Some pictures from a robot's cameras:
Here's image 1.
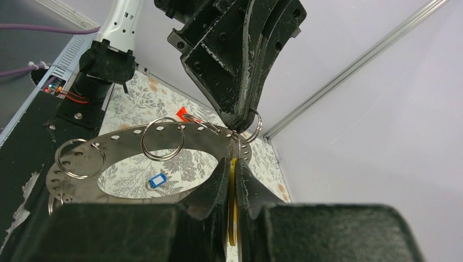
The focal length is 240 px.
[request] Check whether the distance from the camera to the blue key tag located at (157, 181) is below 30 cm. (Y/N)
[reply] N
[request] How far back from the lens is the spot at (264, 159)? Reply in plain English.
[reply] Roughly 96.5 cm from the viewpoint.
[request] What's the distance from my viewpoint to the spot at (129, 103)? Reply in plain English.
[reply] It's roughly 61.5 cm from the lens.
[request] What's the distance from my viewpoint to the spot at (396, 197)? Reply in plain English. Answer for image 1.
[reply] 68.0 cm, roughly.
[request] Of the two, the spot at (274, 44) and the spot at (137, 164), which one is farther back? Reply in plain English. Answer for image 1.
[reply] The spot at (137, 164), by depth.
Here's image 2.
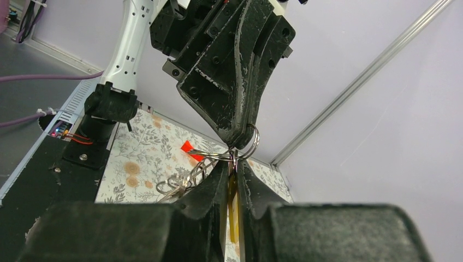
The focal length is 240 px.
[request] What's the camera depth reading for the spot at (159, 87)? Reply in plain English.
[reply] It's roughly 82.9 cm from the lens.
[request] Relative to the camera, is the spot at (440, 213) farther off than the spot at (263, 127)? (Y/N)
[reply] N
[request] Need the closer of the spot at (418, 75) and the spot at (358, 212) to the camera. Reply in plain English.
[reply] Should be the spot at (358, 212).
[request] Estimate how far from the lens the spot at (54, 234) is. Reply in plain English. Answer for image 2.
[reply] 3.1 cm, roughly.
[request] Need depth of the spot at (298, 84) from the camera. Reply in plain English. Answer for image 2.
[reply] It's about 92.1 cm away.
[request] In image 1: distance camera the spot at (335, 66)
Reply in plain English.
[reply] Roughly 95.1 cm.
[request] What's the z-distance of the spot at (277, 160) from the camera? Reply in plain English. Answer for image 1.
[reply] Looks like 104.9 cm.
